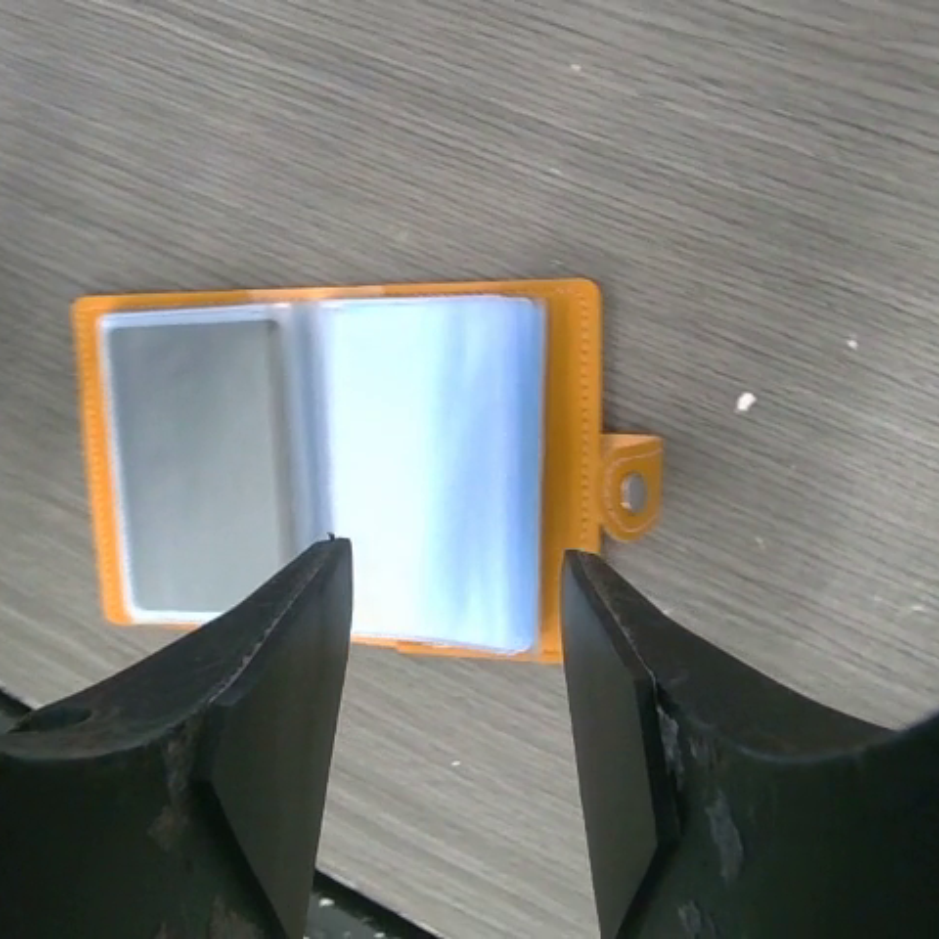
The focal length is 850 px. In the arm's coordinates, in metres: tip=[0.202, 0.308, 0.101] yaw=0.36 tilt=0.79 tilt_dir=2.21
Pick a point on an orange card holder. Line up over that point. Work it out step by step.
Orange card holder: at (601, 470)
Spot straight below the gripper: (530, 501)
Gap right in the picture ≈ 0.018 m
Gap up in the picture ≈ 0.008 m
Picture right, in the arm's axes = (cos(yaw), sin(yaw)) = (cos(0.36), sin(0.36)) = (0.936, 0.352)
Picture up, in the arm's axes = (-sin(yaw), cos(yaw)) = (-0.352, 0.936)
Move = gap right × picture right + gap up × picture up = 0.018 × (0.936, 0.352) + 0.008 × (-0.352, 0.936) = (0.014, 0.014) m
Goal = tip + move = (0.202, 0.308) + (0.014, 0.014) = (0.216, 0.322) m
Distance to move = √(0.014² + 0.014²) = 0.01980 m
Already lined up (within 0.02 m)? 0.01980 < 0.02, so yes
